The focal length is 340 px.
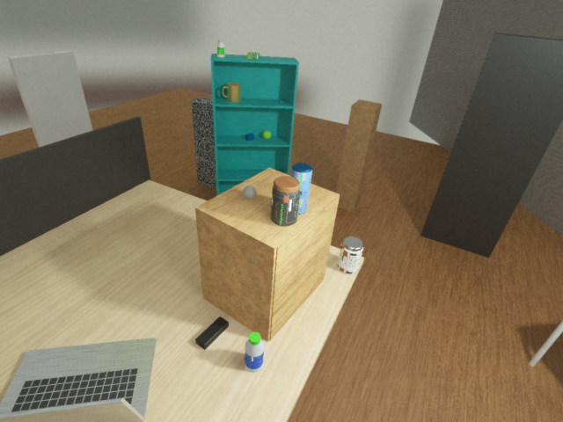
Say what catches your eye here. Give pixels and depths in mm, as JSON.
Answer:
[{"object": "laptop", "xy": [82, 383], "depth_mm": 840}, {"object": "block", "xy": [212, 332], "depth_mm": 977}, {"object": "jar", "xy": [350, 255], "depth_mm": 1201}]

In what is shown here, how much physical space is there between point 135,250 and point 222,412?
71.1 centimetres

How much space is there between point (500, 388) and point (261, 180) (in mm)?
1796

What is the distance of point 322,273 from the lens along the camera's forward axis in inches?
46.30

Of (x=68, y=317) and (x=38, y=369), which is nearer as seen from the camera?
(x=38, y=369)

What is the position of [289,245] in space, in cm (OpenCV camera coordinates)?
(2.1, 8.8, 85.4)

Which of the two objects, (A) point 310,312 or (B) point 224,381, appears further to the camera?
(A) point 310,312

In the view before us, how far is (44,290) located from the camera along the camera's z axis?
1094mm

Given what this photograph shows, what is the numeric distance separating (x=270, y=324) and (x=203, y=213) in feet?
1.204

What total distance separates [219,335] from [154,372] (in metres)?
0.195

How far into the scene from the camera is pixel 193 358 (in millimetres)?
931

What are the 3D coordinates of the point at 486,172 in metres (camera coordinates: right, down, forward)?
(1.505, -0.280, 2.469)

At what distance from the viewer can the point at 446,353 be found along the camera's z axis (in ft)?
6.479

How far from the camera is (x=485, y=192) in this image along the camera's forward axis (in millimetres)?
2538

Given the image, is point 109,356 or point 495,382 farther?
point 495,382

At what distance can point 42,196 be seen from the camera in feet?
4.200

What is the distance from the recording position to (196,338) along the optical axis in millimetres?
957

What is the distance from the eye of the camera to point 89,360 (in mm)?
892
